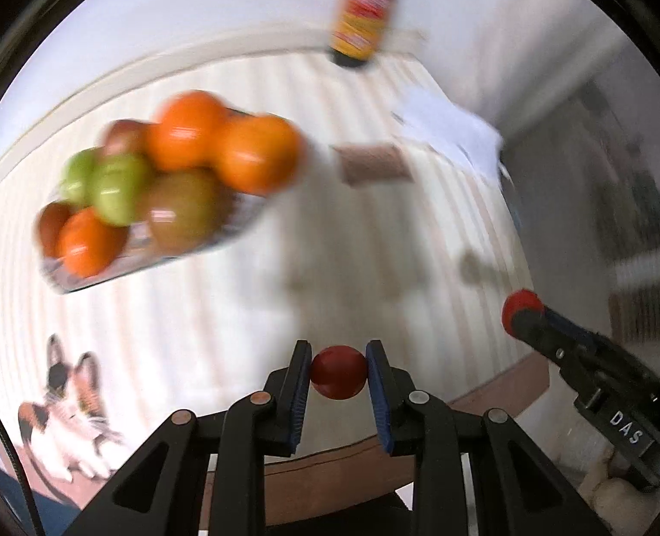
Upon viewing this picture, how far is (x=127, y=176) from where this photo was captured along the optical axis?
0.480ft

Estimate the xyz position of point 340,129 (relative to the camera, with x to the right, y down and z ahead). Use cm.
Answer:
(1.0, -15.5, 26.7)

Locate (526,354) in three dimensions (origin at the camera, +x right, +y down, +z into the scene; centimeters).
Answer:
(24.0, 10.3, 24.4)

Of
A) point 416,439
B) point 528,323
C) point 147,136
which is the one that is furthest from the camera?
point 147,136

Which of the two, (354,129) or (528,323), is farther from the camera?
(354,129)

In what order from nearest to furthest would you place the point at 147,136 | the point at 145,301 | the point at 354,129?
the point at 147,136 < the point at 145,301 < the point at 354,129

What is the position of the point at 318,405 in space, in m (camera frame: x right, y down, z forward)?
(-0.010, 0.115, 0.199)

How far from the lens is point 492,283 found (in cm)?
25.4

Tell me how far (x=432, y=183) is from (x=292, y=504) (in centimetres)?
36.4

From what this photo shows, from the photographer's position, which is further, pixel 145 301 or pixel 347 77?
pixel 347 77

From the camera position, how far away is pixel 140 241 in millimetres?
194

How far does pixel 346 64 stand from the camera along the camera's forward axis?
0.953ft

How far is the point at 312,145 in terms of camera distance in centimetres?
25.6

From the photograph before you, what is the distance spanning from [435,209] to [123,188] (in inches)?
11.45

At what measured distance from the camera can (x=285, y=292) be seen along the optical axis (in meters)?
0.217

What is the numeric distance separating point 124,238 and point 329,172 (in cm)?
20.7

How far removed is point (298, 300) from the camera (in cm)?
21.7

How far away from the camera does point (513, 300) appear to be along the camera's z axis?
122mm

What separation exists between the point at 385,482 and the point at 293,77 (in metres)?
0.479

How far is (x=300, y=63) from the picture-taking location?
29.0 centimetres

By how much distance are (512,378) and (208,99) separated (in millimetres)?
415

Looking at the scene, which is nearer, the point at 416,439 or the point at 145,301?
the point at 416,439

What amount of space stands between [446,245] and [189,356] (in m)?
0.266
